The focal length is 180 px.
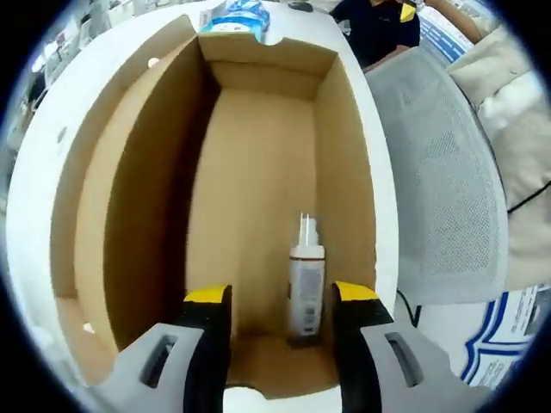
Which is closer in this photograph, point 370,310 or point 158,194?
point 370,310

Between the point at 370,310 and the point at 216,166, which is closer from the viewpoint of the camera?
the point at 370,310

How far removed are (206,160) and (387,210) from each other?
0.166m

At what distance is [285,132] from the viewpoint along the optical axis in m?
0.197

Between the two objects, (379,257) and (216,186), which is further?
(216,186)

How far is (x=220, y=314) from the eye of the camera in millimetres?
73

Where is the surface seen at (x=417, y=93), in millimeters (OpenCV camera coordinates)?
(245, -203, 215)

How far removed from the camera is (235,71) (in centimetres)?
16.8

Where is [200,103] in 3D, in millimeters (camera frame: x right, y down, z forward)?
(-95, -117, 172)

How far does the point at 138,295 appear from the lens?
84 millimetres

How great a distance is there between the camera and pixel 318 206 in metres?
0.179

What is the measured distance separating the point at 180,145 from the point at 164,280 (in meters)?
0.126

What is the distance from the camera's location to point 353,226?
118 mm

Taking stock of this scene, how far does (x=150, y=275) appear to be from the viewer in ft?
0.343

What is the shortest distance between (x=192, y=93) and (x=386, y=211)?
0.205 meters

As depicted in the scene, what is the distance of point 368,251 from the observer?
9.8cm

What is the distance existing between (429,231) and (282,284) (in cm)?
20.6

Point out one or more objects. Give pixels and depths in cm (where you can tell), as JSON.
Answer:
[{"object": "small white bottle", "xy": [306, 280], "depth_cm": 13.8}, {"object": "grey mesh chair", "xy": [439, 171]}, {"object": "open cardboard shoe box", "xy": [257, 181], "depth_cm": 17.7}]
